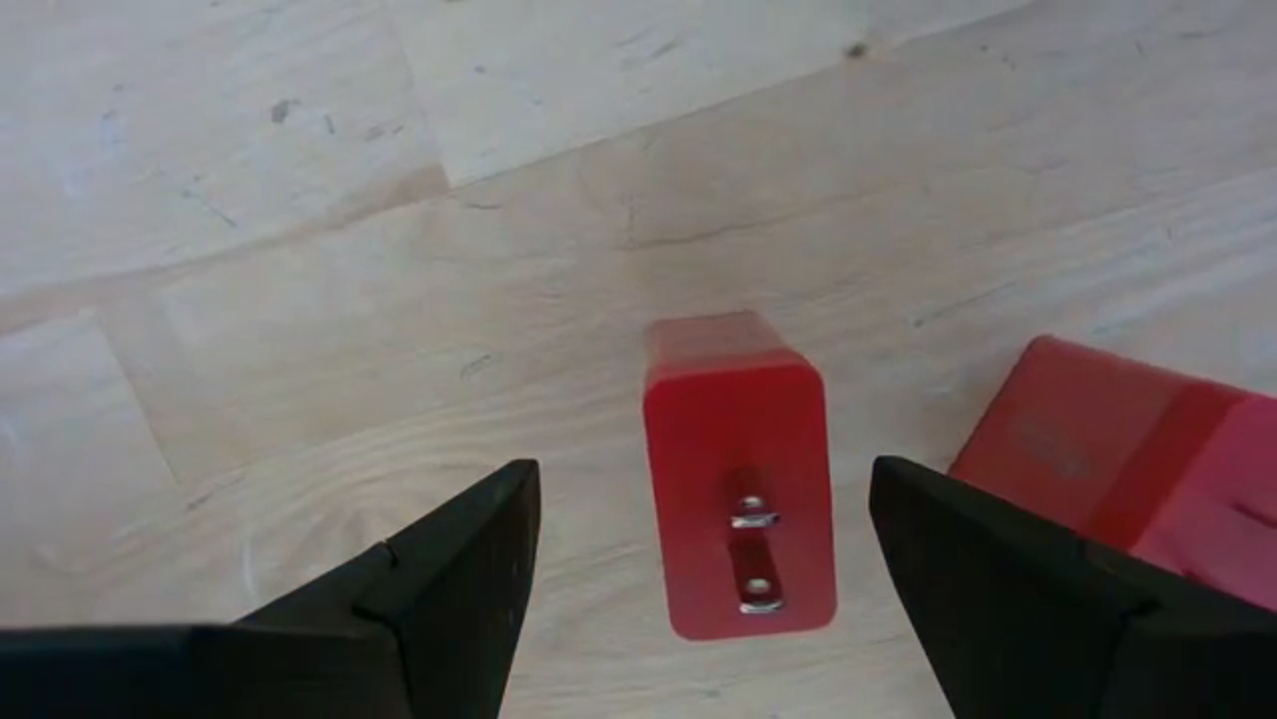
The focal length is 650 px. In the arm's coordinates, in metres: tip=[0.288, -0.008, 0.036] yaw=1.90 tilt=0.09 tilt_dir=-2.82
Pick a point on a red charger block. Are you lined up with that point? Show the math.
Red charger block: pixel (733, 398)
Spot straight below the gripper: (703, 478)
Gap right in the image ≈ 0.004 m
Gap up in the image ≈ 0.017 m
Image right, in the arm's axes = (cos(yaw), sin(yaw)) = (cos(1.90), sin(1.90)) = (-0.323, 0.946)
Image up, in the arm's axes = (-sin(yaw), cos(yaw)) = (-0.946, -0.323)
Move = gap right × image right + gap up × image up = 0.004 × (-0.323, 0.946) + 0.017 × (-0.946, -0.323) = (-0.017, -0.002) m
New position = tip + move = (0.288, -0.008) + (-0.017, -0.002) = (0.271, -0.010) m
Length of the move = √((-0.017)² + (-0.002)²) = 0.017 m
Lined up (within 0.02 m)? 0.017 < 0.02, so yes
